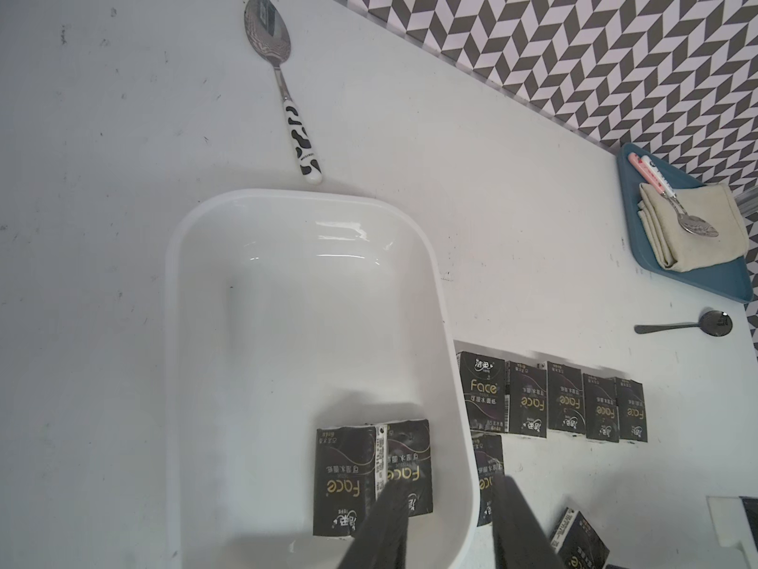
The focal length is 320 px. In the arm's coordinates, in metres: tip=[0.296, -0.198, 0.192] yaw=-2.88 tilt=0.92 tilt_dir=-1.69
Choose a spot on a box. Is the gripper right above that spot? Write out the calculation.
Box: pixel (297, 195)
Going straight down, the gripper lands at: (330, 447)
Gap right in the image ~ -0.045 m
Gap up in the image ~ 0.154 m
Image right, in the arm's axes = (cos(yaw), sin(yaw)) = (cos(-2.88), sin(-2.88)) = (-0.966, -0.259)
Image up, in the arm's axes = (-sin(yaw), cos(yaw)) = (0.259, -0.966)
Move = gap right * image right + gap up * image up = -0.045 * (-0.966, -0.259) + 0.154 * (0.259, -0.966) = (0.083, -0.137) m
Target = tip + move = (0.296, -0.198) + (0.083, -0.137) = (0.379, -0.335) m
Length of the move = sqrt(0.083**2 + (-0.137)**2) = 0.160 m
Lined up (within 0.02 m)? 0.160 >= 0.02, so no
